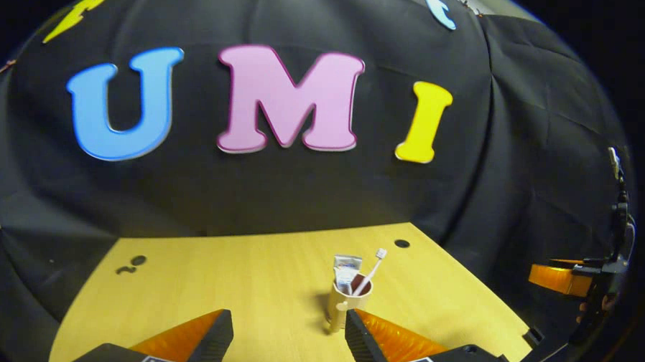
**In the actual world, point (x=118, y=290) is how far from the tan cup @ (x=347, y=299) (inches)?**
21.6 inches

**Does the tan cup @ (x=347, y=299) lie beyond 30 inches of the camera? Write 1 for yes and 0 for no.**
0

**How far from the camera would you say point (x=328, y=256) is (inches)?**
24.9 inches

**Kindly provide the distance between point (x=325, y=137) and the desk @ (x=235, y=287). [inches]**
18.5 inches

**Point (x=435, y=201) closer than the desk @ (x=235, y=287)? Write 1 for yes and 0 for no.**
0

**What depth does the camera see point (x=363, y=345) at (inches)?**
3.4 inches

